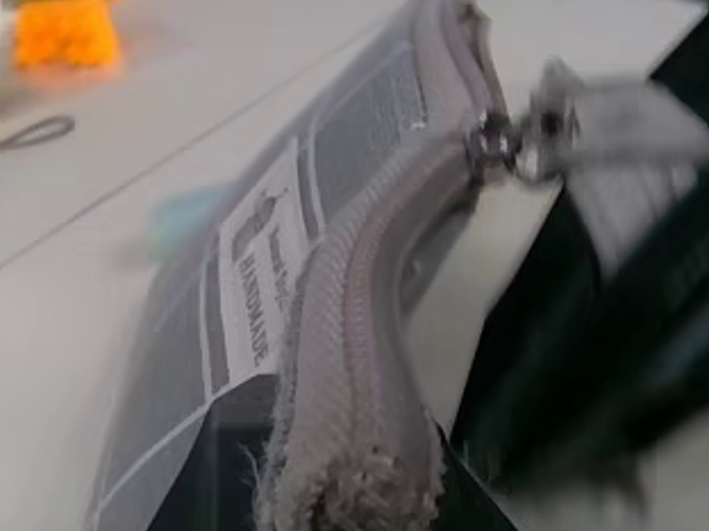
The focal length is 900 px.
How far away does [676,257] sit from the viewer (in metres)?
0.107

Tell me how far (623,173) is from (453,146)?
2.7 centimetres

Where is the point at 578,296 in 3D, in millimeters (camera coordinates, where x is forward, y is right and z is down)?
(114, 27, 4)

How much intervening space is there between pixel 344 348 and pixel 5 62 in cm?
41.3

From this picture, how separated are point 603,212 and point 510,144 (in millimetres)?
17

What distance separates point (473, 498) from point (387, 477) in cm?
1.2

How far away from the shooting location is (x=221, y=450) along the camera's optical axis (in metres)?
0.073

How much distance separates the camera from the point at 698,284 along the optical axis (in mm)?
106

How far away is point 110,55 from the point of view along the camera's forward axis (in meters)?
0.499

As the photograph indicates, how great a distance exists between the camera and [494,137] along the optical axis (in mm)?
105

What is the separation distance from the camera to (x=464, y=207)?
9.6cm

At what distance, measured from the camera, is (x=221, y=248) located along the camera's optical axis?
160 millimetres

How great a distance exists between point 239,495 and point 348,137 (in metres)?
0.078

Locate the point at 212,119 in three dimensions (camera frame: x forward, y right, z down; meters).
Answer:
(0.391, -0.062, -0.063)

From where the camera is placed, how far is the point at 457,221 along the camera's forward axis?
95mm

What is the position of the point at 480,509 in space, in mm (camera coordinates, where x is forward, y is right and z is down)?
(67, 9, 18)

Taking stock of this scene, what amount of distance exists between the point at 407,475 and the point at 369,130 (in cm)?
7.6

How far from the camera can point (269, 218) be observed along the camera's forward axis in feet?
0.485
